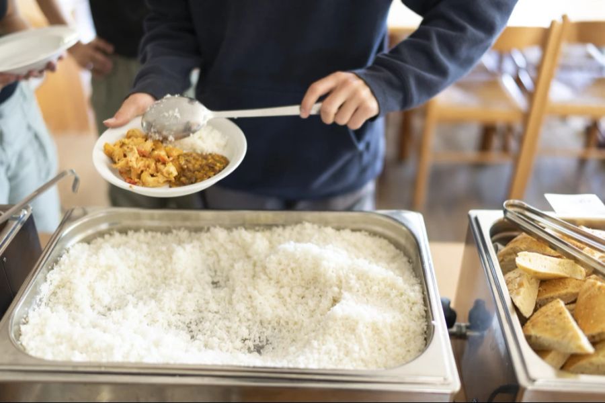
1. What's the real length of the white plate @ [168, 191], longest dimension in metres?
0.212 meters.
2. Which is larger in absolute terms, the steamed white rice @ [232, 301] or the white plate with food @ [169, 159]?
The steamed white rice.
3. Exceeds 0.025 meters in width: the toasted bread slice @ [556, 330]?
Yes.
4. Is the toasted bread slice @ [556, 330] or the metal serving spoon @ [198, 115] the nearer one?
The toasted bread slice.
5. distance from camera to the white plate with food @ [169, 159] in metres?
1.119 meters.
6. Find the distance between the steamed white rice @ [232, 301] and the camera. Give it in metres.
1.052 meters.
